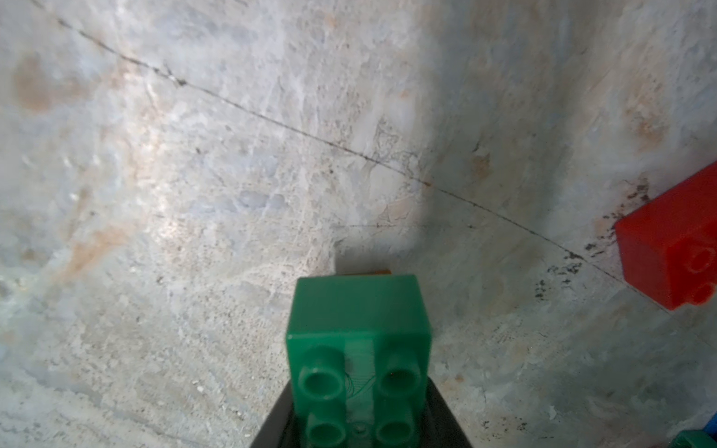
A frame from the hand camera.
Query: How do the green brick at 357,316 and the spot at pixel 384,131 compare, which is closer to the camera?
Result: The closer one is the green brick at 357,316.
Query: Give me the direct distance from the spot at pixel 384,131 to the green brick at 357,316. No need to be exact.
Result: Estimated: 0.05 metres.
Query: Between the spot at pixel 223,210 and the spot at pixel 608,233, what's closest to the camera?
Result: The nearer one is the spot at pixel 223,210.
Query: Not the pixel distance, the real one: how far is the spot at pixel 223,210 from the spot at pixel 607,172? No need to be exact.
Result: My estimate is 0.13 metres.
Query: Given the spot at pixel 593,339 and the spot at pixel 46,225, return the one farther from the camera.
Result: The spot at pixel 593,339 is further.
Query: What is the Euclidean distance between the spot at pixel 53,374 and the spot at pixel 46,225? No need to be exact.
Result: The distance is about 0.05 metres.
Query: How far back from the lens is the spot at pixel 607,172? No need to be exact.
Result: Somewhere near 0.11 metres.
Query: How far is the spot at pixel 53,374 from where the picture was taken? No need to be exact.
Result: Somewhere near 0.11 metres.
